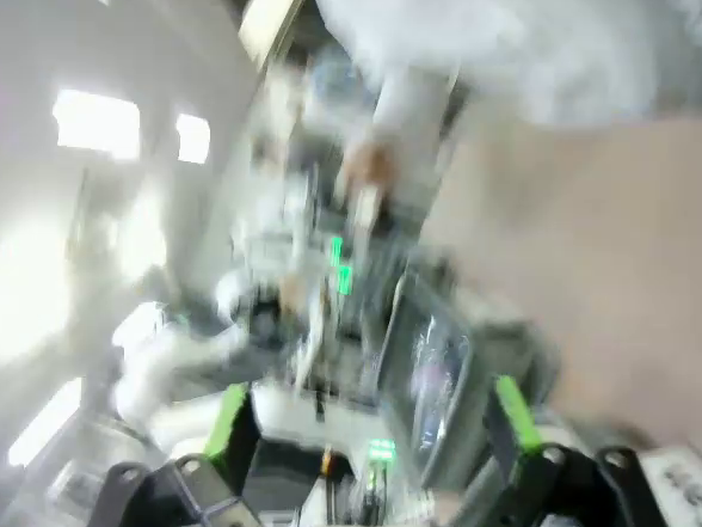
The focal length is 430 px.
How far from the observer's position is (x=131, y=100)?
2520 mm

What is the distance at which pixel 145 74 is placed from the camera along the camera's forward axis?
2.518 m

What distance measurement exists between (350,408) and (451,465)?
64.1 centimetres

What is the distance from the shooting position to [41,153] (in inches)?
72.69

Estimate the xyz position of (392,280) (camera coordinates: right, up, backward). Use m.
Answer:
(0.097, -0.039, -1.012)

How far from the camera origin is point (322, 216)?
2.721m

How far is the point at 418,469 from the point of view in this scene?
51.5cm

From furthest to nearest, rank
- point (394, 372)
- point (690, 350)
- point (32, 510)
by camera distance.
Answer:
1. point (32, 510)
2. point (394, 372)
3. point (690, 350)

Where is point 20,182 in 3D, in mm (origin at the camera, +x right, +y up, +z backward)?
(-1735, 427, -1760)

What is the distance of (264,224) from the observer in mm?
2518

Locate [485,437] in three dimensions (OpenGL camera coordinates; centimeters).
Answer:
(14.6, -19.0, -42.8)

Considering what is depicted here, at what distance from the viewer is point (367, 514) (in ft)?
3.267

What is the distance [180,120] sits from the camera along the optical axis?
3.360 m

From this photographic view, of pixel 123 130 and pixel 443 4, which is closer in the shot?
pixel 443 4

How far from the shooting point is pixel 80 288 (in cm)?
269.6

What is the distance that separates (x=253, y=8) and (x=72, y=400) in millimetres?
4310

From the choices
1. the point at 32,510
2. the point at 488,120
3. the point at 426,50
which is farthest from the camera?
the point at 32,510

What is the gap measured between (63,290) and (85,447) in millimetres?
1522

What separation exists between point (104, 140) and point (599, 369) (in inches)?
113.90

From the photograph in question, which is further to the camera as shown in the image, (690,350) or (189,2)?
(189,2)

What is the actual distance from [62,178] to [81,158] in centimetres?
18.8

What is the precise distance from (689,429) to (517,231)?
1.353 feet

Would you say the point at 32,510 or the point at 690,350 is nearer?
the point at 690,350
